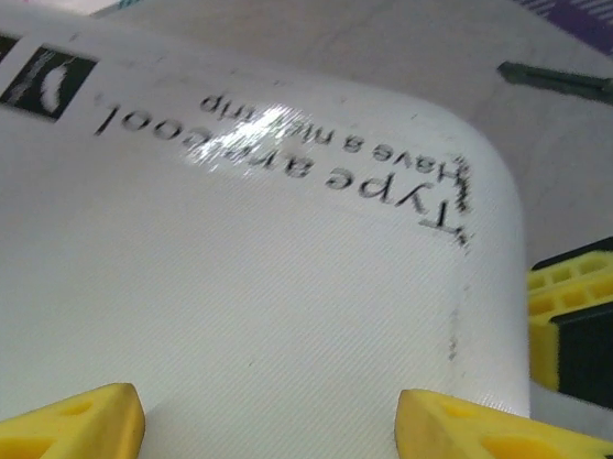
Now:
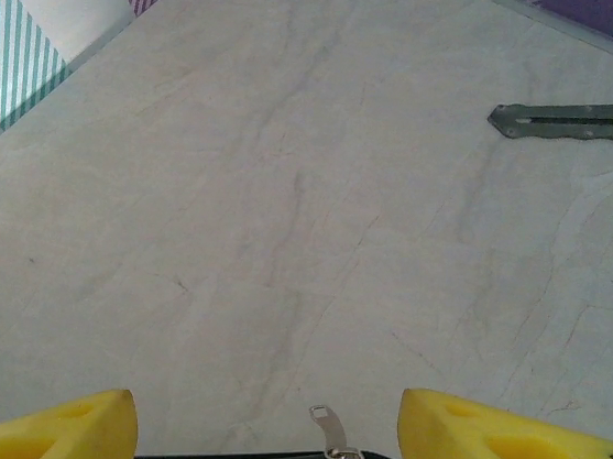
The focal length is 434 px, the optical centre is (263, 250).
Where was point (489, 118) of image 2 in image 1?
[497, 68]
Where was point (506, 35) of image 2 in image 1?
[517, 22]
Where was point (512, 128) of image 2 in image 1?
[513, 77]
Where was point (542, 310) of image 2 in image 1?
[518, 187]
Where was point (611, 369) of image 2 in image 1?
[561, 228]
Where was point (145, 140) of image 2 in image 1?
[237, 35]
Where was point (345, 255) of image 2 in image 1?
hidden
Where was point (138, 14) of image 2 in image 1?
out of view
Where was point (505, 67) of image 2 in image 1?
[513, 41]
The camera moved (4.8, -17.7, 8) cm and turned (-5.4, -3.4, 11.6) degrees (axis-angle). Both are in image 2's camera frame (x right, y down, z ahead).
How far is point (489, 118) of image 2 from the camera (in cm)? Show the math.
Match in image 1: (497, 68)
Lens distortion: small
Corrected for the turn = (497, 68) rotated by (5.4, 3.4, -11.6) degrees = (495, -40)
Parallax in y = -40 − 118 = -158 px
Pixels from centre = -40 − 250 = -290 px
Depth = (focal length × move down − pixels from centre × move ahead) / parallax = (434 × (-17.7) − (-290) × 8) / (-158) = (-7681.8 − (-2320)) / (-158) = -5361.8 / (-158) = 33.9 cm
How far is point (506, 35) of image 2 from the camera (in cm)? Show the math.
Match in image 1: (517, 22)
Lens distortion: small
Corrected for the turn = (517, 22) rotated by (5.4, 3.4, -11.6) degrees = (509, -98)
Parallax in y = -98 − 35 = -133 px
Pixels from centre = -98 − 250 = -348 px
Depth = (focal length × move down − pixels from centre × move ahead) / parallax = (434 × (-17.7) − (-348) × 8) / (-133) = (-7681.8 − (-2784)) / (-133) = -4897.8 / (-133) = 36.8 cm
